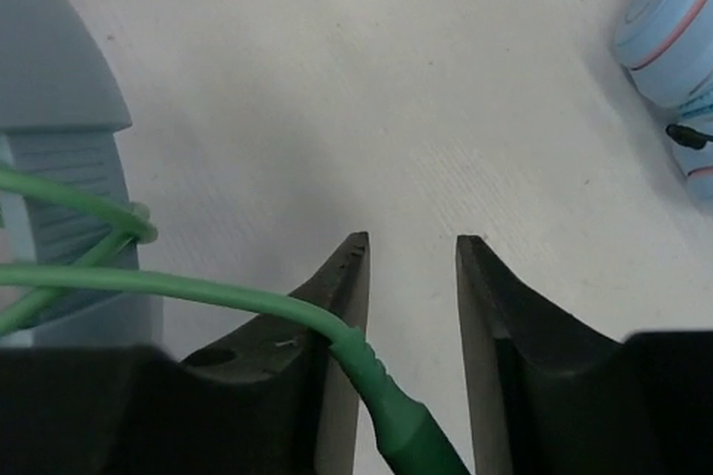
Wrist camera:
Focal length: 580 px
Q1. How far does the plug at pixel (x=413, y=443) lie from the point of view of this shot?
A. 10 cm
B. 17 cm
A1. A. 10 cm

